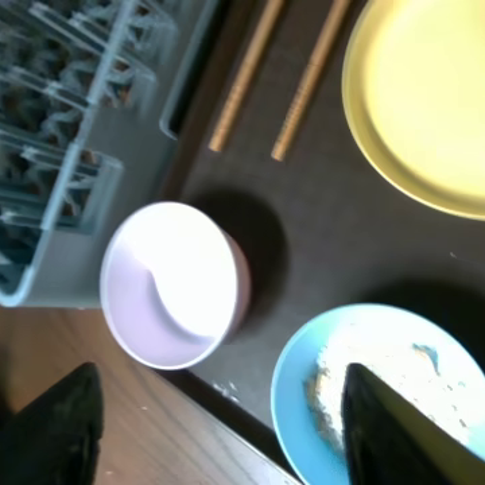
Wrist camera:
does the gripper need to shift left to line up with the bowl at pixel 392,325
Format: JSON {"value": false}
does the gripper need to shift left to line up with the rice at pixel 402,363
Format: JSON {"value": false}
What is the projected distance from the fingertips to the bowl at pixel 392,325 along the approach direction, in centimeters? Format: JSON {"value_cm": 15.0}
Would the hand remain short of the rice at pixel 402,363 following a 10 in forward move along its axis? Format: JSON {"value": false}
